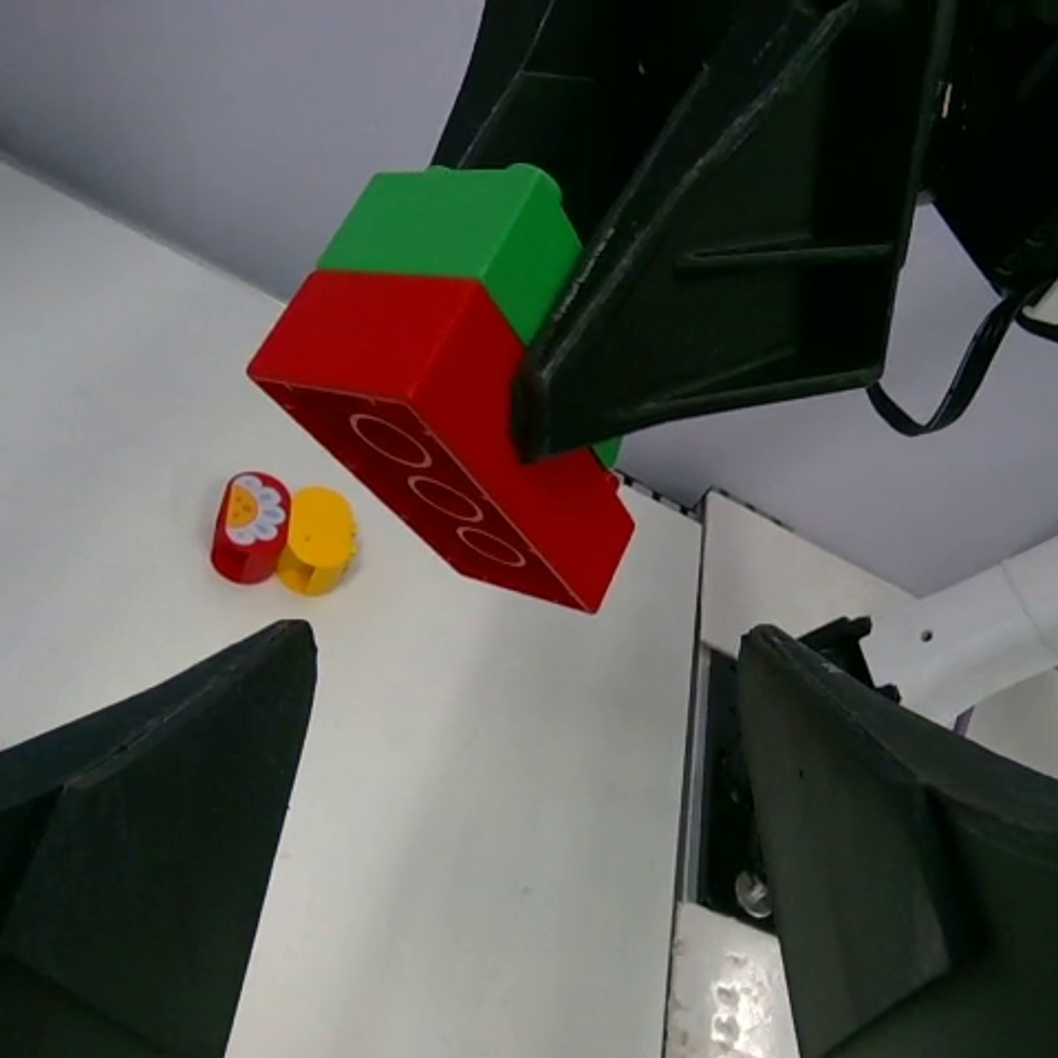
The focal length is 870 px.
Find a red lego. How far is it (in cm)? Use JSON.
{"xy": [391, 364], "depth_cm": 10.6}
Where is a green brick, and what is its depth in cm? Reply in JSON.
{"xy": [494, 225], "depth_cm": 10.9}
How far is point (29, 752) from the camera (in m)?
0.088
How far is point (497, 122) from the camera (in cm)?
14.5
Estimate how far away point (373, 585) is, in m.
0.552
